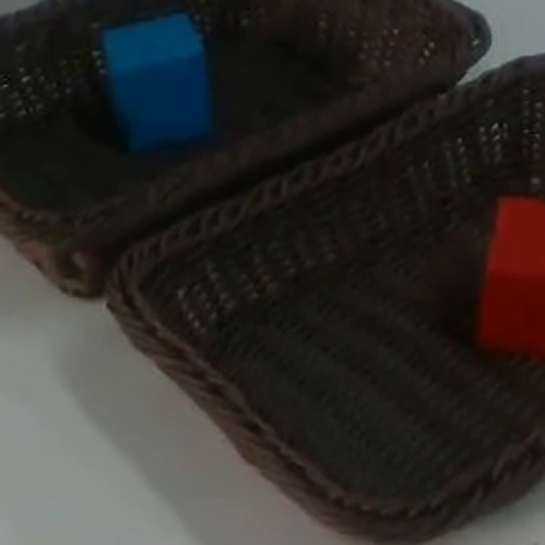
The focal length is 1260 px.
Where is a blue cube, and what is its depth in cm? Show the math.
Position in the image: (153, 58)
Opposite edges: (147, 22), (172, 143)
Size in the image = √((172 − 147)² + (143 − 22)²) = 124 px
Physical size ≈ 6.7 cm
Distance = focal length × physical size ÷ size in the image = 1260 × 6.7 ÷ 124 = 68.1 cm
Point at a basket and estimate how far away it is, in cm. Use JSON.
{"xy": [308, 306], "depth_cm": 59.5}
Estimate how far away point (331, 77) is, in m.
0.733
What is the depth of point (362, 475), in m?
0.517
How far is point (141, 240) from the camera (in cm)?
58.6
